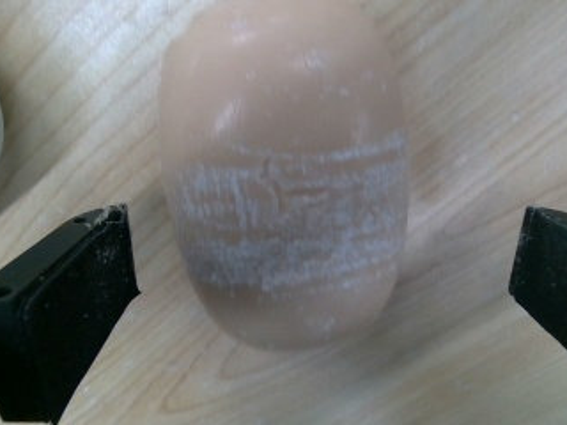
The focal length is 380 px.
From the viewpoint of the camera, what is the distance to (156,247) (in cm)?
11.1

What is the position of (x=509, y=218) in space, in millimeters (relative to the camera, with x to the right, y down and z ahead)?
(66, 2, 113)

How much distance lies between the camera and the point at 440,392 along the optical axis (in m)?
0.140

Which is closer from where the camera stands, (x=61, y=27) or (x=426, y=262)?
(x=61, y=27)

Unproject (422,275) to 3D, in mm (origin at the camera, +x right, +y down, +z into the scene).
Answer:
(43, 20, 119)

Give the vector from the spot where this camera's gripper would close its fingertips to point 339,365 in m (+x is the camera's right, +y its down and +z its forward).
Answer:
(0.010, 0.047, 0.020)

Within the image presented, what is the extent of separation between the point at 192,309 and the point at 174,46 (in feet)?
0.250

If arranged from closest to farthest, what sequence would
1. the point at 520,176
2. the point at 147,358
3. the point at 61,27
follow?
the point at 61,27 < the point at 520,176 < the point at 147,358

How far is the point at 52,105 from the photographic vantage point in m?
0.094

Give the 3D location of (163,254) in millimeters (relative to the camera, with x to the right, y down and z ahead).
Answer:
(-35, 12, 112)

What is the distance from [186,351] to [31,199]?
6.7cm

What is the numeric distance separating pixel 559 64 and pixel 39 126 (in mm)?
132

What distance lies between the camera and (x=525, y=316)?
12.8cm

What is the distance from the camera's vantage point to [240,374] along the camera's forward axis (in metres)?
0.133

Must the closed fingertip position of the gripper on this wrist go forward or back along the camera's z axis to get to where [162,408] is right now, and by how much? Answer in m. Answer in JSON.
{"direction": "forward", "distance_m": 0.025}

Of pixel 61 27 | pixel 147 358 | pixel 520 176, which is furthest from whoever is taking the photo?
pixel 147 358

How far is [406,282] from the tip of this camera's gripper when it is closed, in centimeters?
3.4

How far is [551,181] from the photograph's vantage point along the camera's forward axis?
0.109 m

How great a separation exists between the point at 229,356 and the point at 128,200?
0.204ft

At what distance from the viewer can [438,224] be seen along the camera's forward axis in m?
0.112

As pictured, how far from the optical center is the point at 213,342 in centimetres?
12.6

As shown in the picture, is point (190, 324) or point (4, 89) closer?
point (4, 89)

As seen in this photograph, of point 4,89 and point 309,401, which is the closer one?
point 4,89

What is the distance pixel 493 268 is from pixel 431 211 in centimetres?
3.0

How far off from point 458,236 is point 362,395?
0.069m

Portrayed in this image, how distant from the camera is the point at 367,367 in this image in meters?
0.134

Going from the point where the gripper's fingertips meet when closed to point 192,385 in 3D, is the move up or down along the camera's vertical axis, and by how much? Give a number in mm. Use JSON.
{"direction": "down", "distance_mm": 54}
